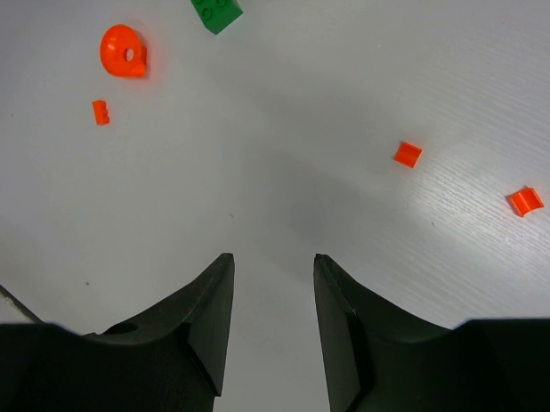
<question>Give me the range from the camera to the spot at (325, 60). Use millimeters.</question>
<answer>approximately 286 millimeters</answer>
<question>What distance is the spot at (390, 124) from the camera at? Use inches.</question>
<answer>approximately 10.8 inches</answer>
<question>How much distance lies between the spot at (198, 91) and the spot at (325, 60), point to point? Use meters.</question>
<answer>approximately 0.121 meters</answer>
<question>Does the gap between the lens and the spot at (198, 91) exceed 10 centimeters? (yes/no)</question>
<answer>yes</answer>
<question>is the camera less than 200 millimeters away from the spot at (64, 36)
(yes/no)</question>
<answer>no</answer>
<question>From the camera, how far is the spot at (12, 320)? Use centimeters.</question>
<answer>approximately 44.5 centimeters</answer>
